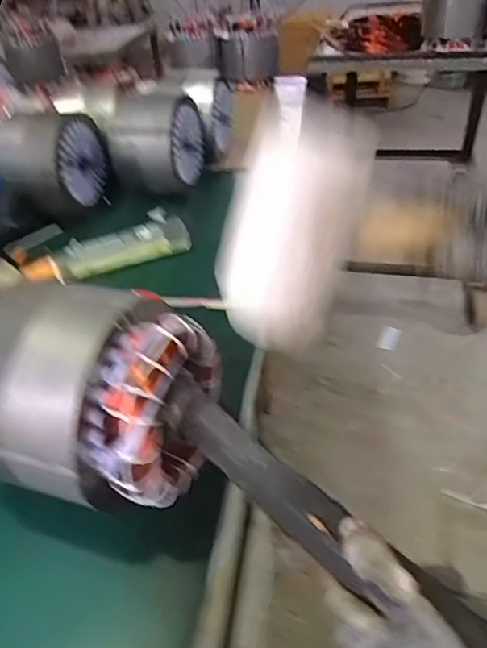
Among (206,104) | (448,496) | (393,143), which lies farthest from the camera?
(393,143)

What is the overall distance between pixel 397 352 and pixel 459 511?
48.6 centimetres

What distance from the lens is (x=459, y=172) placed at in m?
2.120

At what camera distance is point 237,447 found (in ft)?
1.119

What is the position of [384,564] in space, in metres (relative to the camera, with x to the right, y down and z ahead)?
(0.077, 0.131, 0.281)

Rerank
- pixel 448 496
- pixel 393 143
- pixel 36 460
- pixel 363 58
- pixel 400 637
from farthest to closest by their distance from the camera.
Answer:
pixel 393 143 → pixel 363 58 → pixel 448 496 → pixel 36 460 → pixel 400 637

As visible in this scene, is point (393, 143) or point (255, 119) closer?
point (255, 119)

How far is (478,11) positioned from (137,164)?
99.1cm

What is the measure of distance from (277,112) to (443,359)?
0.803 metres

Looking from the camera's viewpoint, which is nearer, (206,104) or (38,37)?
(206,104)

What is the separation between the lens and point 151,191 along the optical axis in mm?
816

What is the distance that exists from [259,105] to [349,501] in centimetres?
100.1

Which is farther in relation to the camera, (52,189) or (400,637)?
(52,189)

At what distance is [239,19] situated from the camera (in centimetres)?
126.7

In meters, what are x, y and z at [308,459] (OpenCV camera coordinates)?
(0.155, 0.324, 1.231)

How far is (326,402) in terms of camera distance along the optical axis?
137.5 centimetres

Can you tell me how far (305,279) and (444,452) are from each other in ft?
4.015

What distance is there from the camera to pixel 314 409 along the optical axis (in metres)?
1.348

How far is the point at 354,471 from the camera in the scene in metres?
1.206

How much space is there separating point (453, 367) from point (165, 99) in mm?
1058

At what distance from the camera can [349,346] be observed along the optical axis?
62.78 inches

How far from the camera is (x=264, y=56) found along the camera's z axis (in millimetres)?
1315

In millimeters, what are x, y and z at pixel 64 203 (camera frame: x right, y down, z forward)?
(-262, -176, 762)
